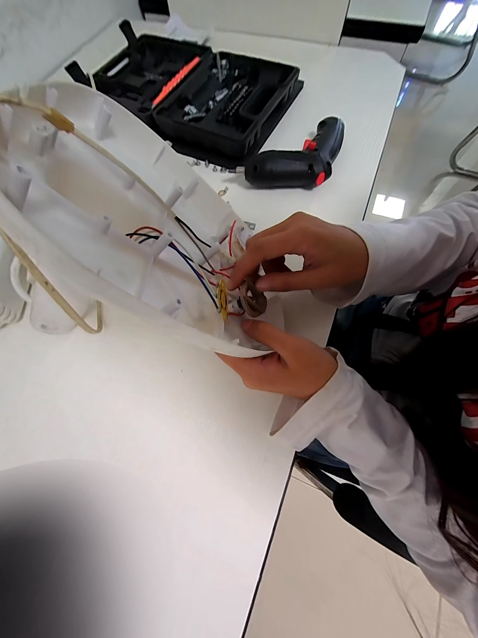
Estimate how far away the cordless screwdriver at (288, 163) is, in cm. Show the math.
Opposite edges: (245, 180), (344, 127)
True size across the line of sight ≈ 16.6 cm
Size in the image = √((344 − 245)² + (180 − 127)²) = 112 px
Focal length ≈ 220 px
Depth = focal length × true size ÷ size in the image = 220 × 16.6 ÷ 112 = 32.6 cm
